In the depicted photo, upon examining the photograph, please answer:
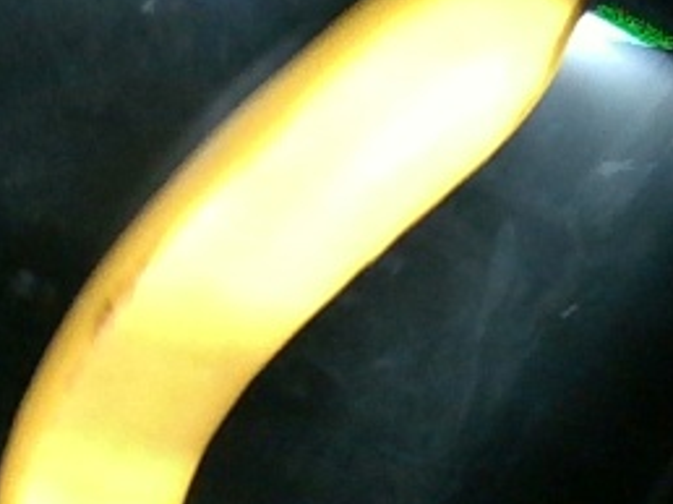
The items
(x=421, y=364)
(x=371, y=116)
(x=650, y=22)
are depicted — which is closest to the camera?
(x=371, y=116)

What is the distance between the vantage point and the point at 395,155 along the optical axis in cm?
17.2

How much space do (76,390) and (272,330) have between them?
0.121 feet

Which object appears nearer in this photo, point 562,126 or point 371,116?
point 371,116

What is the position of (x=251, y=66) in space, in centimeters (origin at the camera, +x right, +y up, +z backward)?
(-1.8, 3.8, -20.5)

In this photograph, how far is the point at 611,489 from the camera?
9.52 inches

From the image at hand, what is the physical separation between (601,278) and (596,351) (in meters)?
0.017

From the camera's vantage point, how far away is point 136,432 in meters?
0.186

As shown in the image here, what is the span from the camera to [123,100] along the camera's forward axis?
0.204 meters

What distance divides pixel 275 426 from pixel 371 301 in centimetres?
3.6

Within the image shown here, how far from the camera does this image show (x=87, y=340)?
180mm

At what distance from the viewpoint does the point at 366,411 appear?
9.09 inches

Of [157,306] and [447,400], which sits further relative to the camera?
[447,400]

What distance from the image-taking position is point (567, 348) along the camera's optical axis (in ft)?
0.756

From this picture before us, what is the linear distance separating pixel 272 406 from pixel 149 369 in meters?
0.052

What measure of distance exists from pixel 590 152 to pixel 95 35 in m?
0.106

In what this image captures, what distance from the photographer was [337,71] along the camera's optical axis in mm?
172

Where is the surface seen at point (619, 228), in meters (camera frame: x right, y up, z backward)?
(0.060, 0.005, -0.223)

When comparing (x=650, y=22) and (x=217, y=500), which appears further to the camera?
(x=217, y=500)

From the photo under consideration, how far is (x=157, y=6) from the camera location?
19.9 cm

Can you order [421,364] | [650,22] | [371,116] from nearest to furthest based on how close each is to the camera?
[371,116] < [650,22] < [421,364]

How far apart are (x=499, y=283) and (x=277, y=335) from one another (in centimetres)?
6.0

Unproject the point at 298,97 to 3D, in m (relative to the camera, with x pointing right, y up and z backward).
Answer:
(-0.007, 0.027, -0.174)
